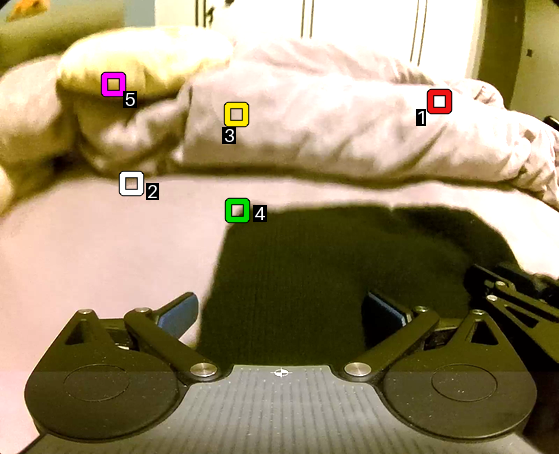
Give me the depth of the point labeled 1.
34.6 centimeters
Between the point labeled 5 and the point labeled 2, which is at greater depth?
the point labeled 2
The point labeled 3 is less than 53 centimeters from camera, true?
yes
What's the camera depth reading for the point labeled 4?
29.9 centimeters
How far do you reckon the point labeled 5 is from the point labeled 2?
15.4 centimeters
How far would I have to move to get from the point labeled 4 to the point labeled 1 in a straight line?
37.9 centimeters
